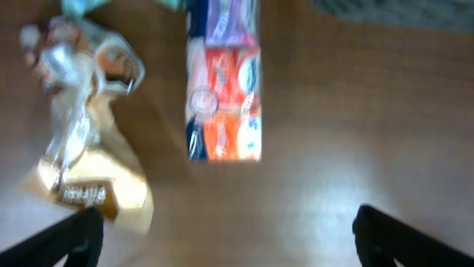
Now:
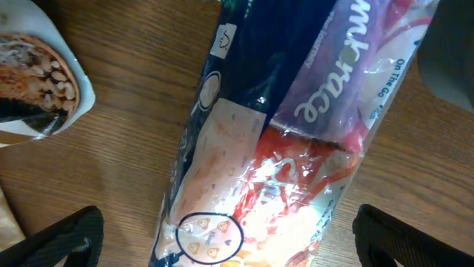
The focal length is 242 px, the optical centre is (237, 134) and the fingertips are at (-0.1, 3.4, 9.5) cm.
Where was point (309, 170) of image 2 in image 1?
[234, 60]
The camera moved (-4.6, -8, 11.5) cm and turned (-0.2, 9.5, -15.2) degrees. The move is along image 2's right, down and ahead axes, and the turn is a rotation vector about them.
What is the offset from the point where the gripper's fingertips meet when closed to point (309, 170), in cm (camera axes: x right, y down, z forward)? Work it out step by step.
Same point in image 1: (234, 60)
Lens distortion: small
Corrected for the turn = (234, 60) rotated by (0.2, -9.5, 15.2) degrees = (214, 55)
Disparity in y = 55 - 170 = -115 px
Pixels from centre = 55 - 134 = -79 px
Depth = (focal length · move down - pixels from centre · move ahead) / disparity = (242 · (-8) - (-79) · 11.5) / (-115) = (-1936 - (-908.5)) / (-115) = -1027.5 / (-115) = 8.9 cm
Right of the camera = (x - centre x) · depth / focal length = (309 - 237) · 8.9 / 242 = 2.6 cm
Down from the camera = (y - centre y) · depth / focal length = (170 - 134) · 8.9 / 242 = 1.3 cm
Offset = (right, down, depth) - fingertips = (2.6, 1.3, 8.9) - (-0.1, 3.4, 9.5) = (2.7, -2.1, -0.6) cm
Is that point where the fingertips would close? no
